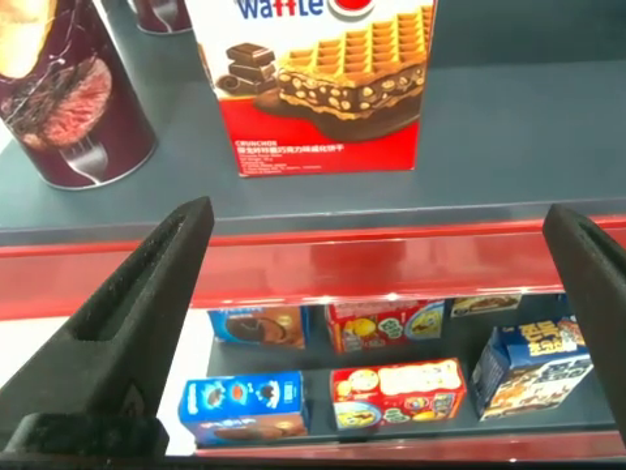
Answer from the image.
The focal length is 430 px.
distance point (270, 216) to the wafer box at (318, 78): 69 millimetres
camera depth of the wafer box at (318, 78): 193 millimetres
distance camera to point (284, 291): 222 millimetres
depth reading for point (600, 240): 100 millimetres
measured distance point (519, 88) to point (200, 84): 214 millimetres
